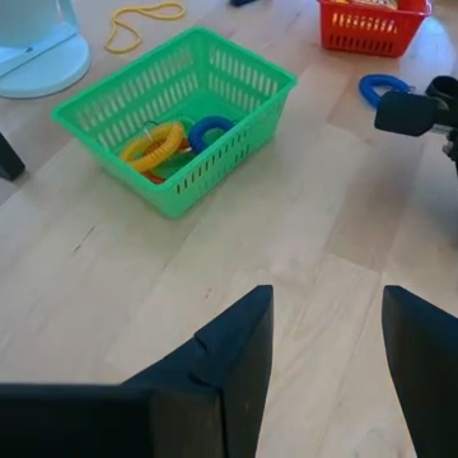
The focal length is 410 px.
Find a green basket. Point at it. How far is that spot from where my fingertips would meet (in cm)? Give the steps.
Where the fingertips would meet: pixel (326, 304), depth ≈ 11.0 cm
Green basket: pixel (199, 78), depth ≈ 37.9 cm
Forward = object depth - fingertip depth = 37.9 - 11.0 = 26.9 cm
Right of the fingertips ≈ -9.3 cm
Down from the fingertips ≈ -16.2 cm
Total distance = √(forward² + right² + down²) = √(26.9² + (-9.3)² + (-16.2)²) = 32.7 cm
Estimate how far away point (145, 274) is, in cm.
28.8
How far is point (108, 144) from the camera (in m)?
0.334
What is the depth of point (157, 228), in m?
0.309
